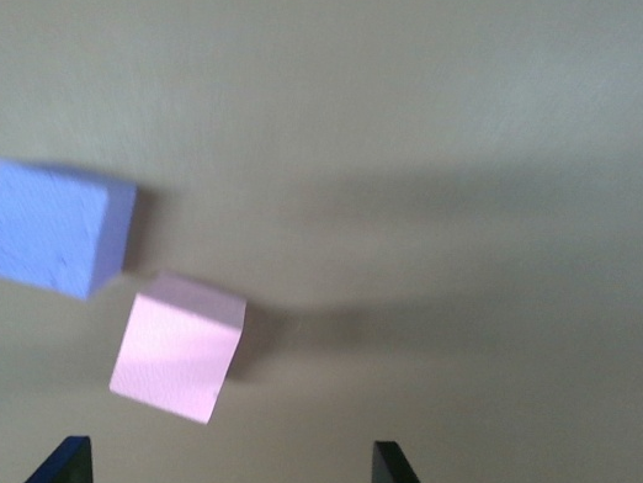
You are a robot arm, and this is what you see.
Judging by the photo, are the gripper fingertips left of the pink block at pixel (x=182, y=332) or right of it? right
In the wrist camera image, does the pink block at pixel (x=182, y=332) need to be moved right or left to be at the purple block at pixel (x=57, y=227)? left
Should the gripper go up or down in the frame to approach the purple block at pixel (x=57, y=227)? up
